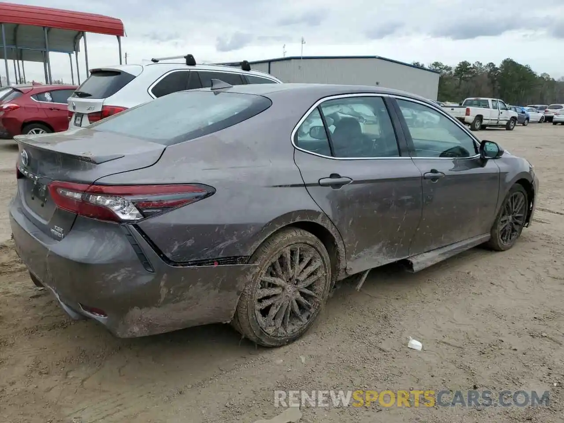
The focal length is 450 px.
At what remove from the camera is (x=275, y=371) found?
8.80 feet

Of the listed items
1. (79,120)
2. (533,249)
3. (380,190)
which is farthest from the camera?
(79,120)

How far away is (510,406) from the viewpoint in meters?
2.46

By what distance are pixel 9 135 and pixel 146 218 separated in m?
9.67

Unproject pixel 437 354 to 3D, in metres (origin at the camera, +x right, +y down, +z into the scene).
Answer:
(0.99, 0.91, 2.90)

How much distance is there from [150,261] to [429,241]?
240 centimetres

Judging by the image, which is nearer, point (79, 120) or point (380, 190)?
point (380, 190)

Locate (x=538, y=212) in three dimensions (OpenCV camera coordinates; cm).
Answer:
(363, 1, 642)

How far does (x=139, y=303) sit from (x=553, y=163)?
1202 cm

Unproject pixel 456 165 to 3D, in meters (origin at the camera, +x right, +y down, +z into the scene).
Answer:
(1.48, -0.39, 3.85)

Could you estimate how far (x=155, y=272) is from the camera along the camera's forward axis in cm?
222

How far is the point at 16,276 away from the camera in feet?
12.3

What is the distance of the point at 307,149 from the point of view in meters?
2.89

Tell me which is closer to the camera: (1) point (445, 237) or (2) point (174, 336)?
(2) point (174, 336)

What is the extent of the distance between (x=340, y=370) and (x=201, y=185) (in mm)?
1371

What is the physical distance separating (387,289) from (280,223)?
5.31 feet

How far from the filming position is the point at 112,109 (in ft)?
20.1

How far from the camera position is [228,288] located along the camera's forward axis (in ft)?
8.17

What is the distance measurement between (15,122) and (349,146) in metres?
9.38

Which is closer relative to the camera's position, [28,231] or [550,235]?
[28,231]

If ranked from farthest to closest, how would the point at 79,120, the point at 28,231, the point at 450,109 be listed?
the point at 450,109 > the point at 79,120 > the point at 28,231

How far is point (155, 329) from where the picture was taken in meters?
2.36

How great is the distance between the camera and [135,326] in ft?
7.52
